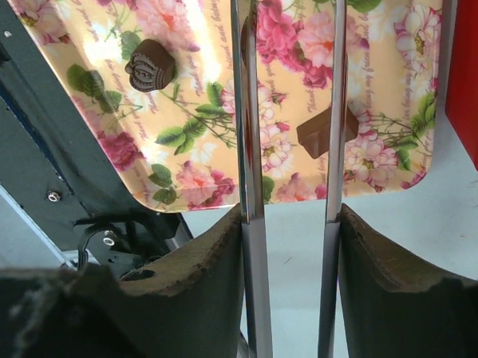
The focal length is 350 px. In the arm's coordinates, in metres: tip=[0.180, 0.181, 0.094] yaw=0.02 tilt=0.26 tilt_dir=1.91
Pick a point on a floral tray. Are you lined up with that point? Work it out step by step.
Floral tray: pixel (163, 130)
Where the gripper would land: (302, 115)
Offset right in the picture: about -0.095 m
Offset up in the picture: about -0.015 m
Picture right, in the arm's axes = (cos(yaw), sin(yaw)) = (cos(0.02), sin(0.02)) = (1.000, 0.020)
Picture up, in the arm's axes = (-sin(yaw), cos(yaw)) = (-0.020, 1.000)
Move = offset right * picture right + offset up * picture up = -0.095 * (1.000, 0.020) + (-0.015) * (-0.020, 1.000) = (-0.095, -0.017) m
Target = tip + move = (0.180, 0.181) + (-0.095, -0.017) = (0.085, 0.164) m
Length of the move = sqrt((-0.095)^2 + (-0.017)^2) = 0.097 m
Lined up (within 0.02 m)? 0.097 >= 0.02, so no
